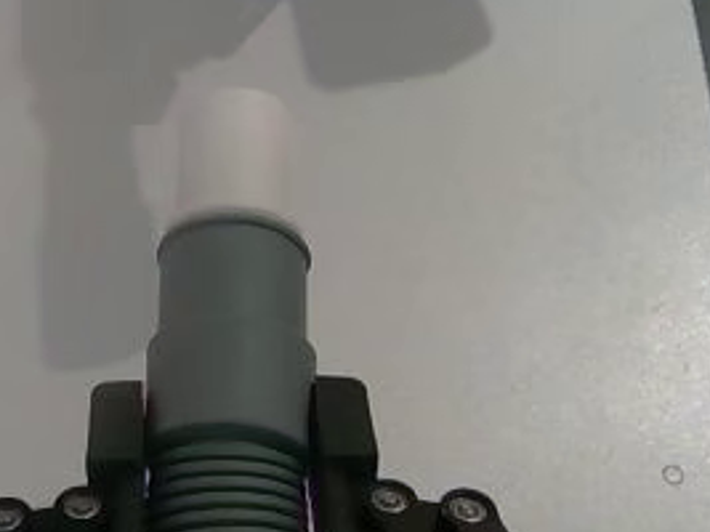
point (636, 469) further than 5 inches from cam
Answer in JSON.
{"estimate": true}
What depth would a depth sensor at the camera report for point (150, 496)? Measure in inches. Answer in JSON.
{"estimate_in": 6.1}
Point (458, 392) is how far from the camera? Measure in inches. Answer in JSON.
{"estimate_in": 10.4}
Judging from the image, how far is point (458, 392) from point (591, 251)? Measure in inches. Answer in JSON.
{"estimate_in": 2.2}
